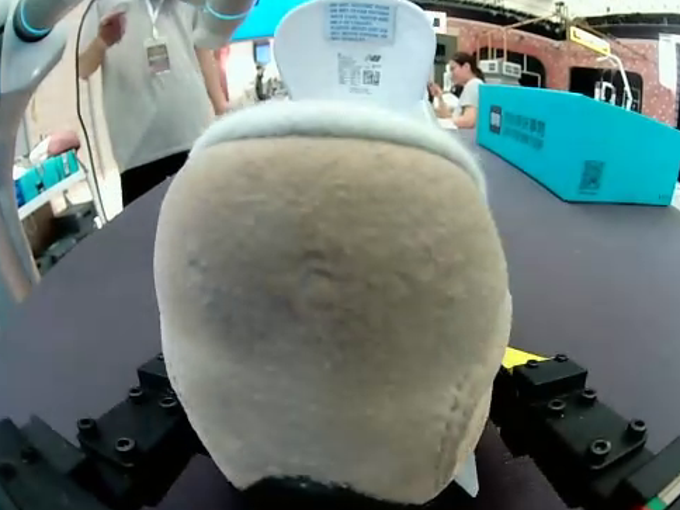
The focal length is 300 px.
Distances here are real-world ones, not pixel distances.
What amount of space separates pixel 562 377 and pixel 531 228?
231 mm

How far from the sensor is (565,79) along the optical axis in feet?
14.35

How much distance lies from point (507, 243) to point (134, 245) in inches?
14.85

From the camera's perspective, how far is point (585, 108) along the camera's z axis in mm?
227

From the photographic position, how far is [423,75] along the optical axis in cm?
11.0

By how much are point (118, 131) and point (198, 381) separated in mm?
854

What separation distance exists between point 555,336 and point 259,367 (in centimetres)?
16.9

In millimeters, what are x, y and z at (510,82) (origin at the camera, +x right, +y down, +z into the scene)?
(3099, -3160, 4091)

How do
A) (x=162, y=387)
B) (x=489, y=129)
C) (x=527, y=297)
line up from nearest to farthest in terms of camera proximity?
1. (x=162, y=387)
2. (x=527, y=297)
3. (x=489, y=129)

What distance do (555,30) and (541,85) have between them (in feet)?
5.25

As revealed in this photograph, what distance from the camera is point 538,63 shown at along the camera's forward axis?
4.70 m

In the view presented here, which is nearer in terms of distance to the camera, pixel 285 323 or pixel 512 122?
pixel 285 323

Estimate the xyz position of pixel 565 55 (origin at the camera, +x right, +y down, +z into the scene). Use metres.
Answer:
(5.134, -4.562, 4.130)

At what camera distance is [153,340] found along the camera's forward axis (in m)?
0.16

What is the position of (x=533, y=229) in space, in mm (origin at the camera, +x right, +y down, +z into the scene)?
(186, -22, 242)

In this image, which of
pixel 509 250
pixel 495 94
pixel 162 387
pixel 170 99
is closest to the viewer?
pixel 162 387

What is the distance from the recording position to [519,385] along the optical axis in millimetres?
68

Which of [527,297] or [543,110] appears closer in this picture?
[527,297]

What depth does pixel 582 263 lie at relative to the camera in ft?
0.62

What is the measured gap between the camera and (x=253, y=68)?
4151mm

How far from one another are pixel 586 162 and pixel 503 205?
0.14m

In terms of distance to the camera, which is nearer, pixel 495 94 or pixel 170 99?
pixel 495 94

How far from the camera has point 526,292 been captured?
0.17 metres
